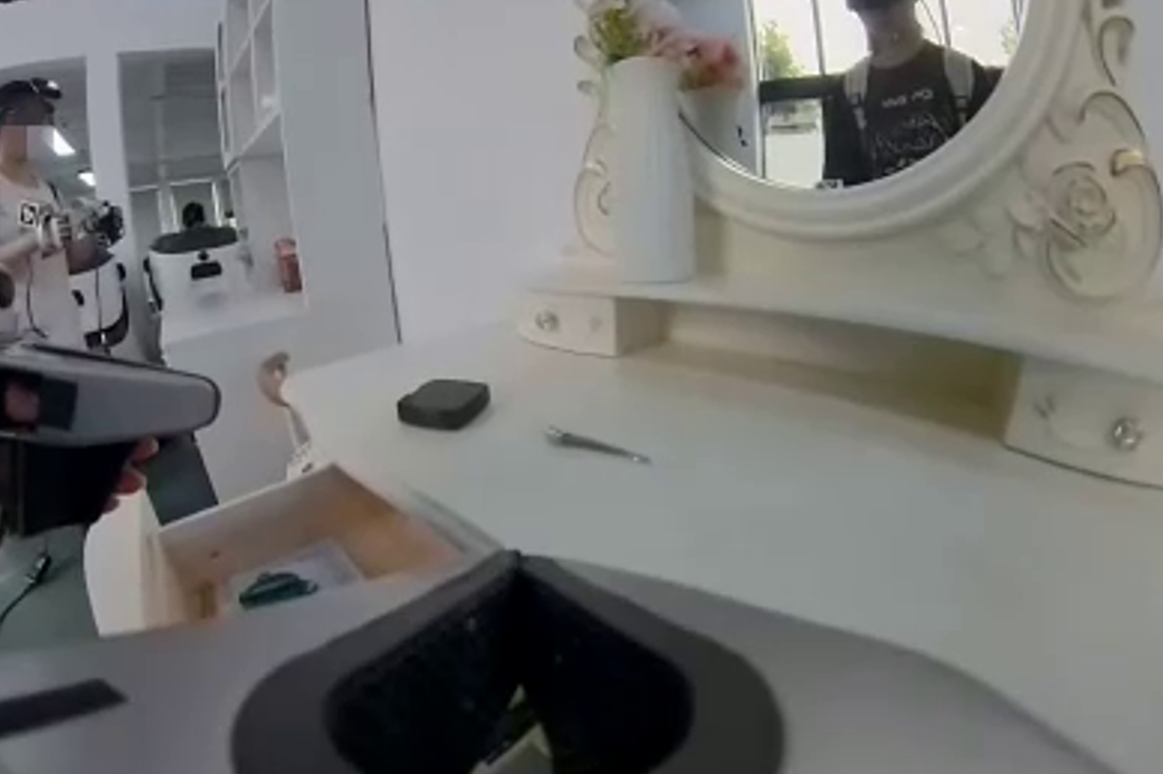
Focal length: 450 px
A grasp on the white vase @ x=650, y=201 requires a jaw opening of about 8.4 cm.
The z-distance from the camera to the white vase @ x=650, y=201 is 45.7 cm.
